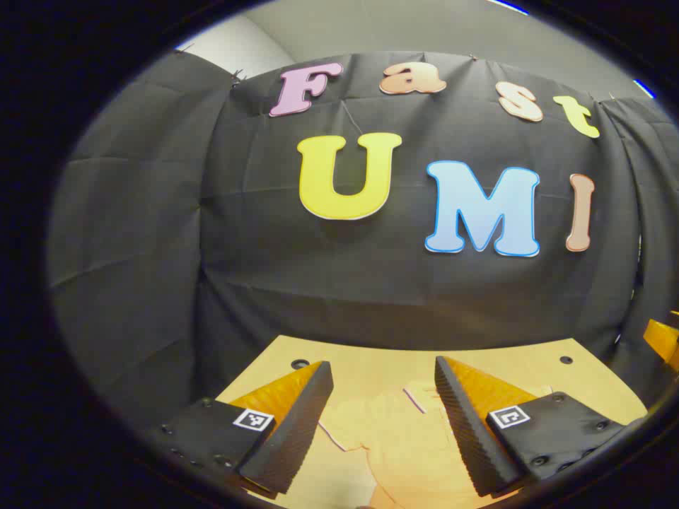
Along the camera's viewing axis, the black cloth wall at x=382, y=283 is 705 millimeters out.
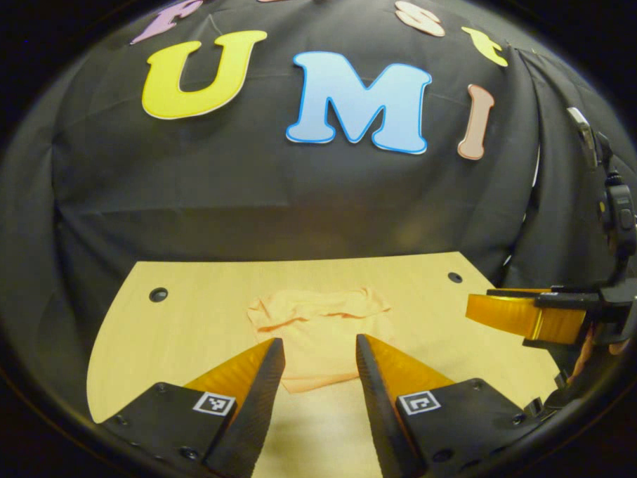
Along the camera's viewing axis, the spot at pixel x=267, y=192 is 318 millimeters out.
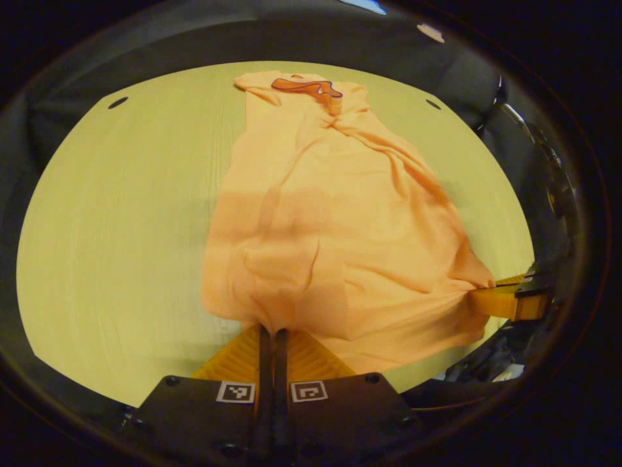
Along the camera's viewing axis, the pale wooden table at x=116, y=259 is 154 millimeters out.
